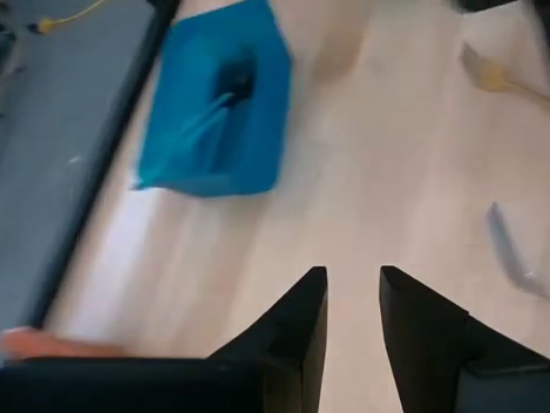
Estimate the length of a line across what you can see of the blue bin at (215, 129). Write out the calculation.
True size ≈ 13.6 cm
Edges: (156, 89), (288, 105)
Apparent size = √((288 − 156)² + (105 − 89)²) = 133 px
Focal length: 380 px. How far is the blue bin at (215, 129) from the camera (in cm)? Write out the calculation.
Distance = focal length × true size ÷ apparent size = 380 × 13.6 ÷ 133 = 38.9 cm
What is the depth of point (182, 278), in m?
0.383
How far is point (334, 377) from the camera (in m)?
0.297
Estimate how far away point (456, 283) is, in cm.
28.3
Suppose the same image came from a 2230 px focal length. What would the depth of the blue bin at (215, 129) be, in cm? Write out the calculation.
Distance = focal length × true size ÷ apparent size = 2230 × 13.6 ÷ 133 = 228.0 cm
